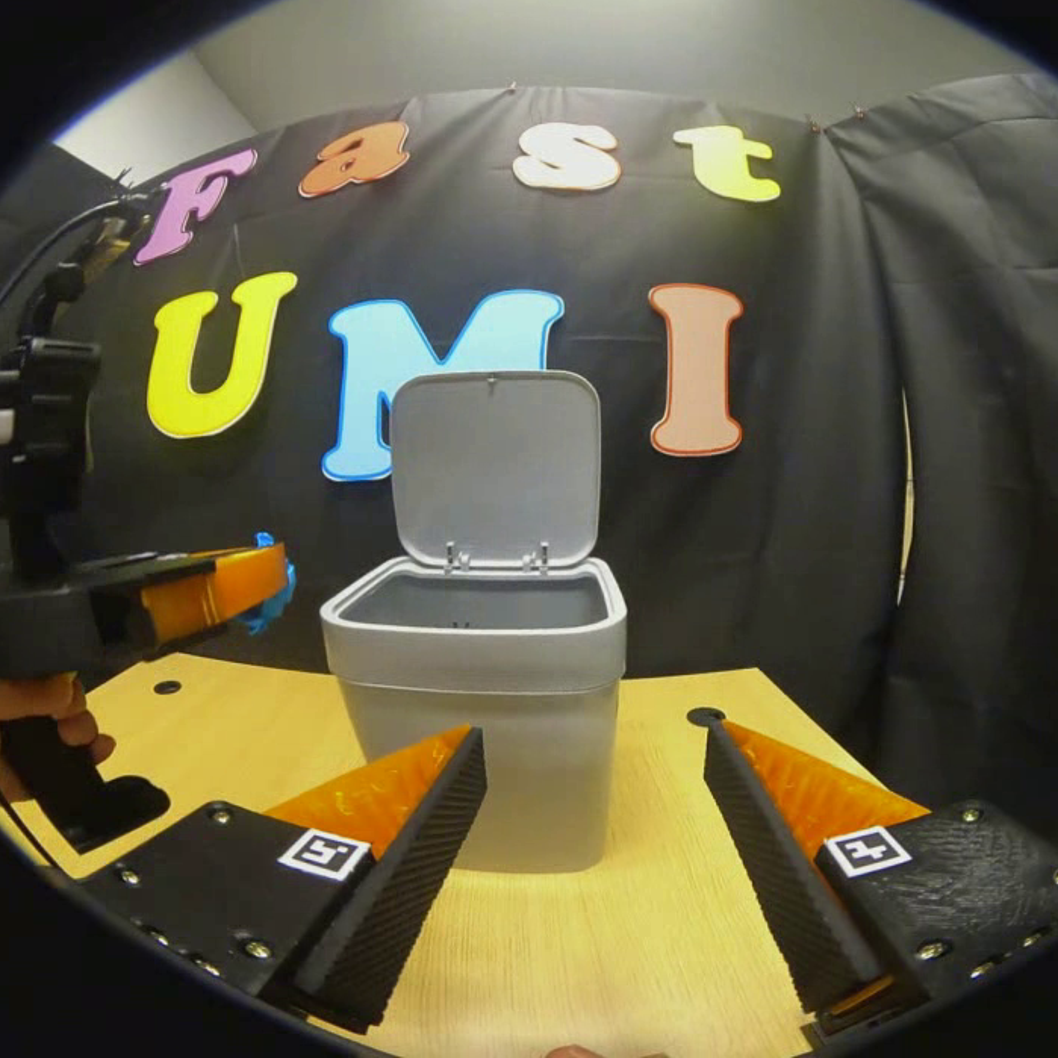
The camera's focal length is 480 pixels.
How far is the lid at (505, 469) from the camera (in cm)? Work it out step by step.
Actual size: about 18.5 cm
Edges: (392, 469), (600, 469)
Size in pixels = 600 - 392 = 208 px
Distance from the camera = focal length * actual size / size in pixels = 480 * 18.5 / 208 = 42.7 cm
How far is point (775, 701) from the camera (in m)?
0.609
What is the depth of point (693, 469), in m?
0.710
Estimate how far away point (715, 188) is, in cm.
62.0
